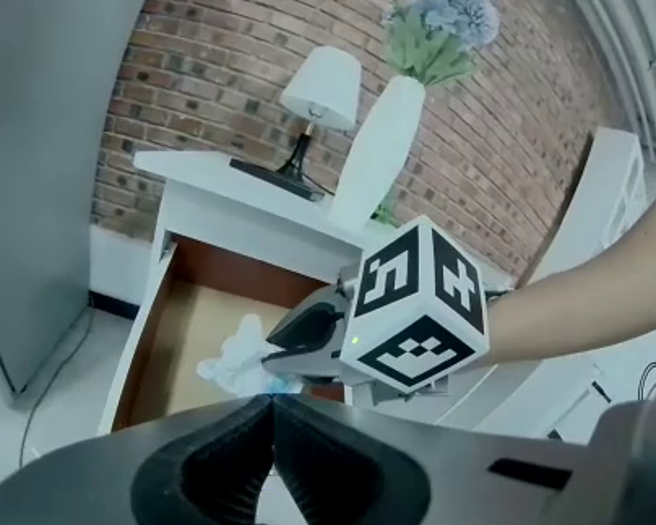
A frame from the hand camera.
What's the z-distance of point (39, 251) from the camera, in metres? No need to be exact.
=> ~0.35 m
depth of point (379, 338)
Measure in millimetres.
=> ~130 mm
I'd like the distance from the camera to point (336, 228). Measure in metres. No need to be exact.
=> ~0.27 m
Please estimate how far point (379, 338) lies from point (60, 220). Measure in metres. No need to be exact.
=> ~0.81 m
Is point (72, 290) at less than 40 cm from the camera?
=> no
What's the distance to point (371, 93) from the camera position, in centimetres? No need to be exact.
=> ~76 cm
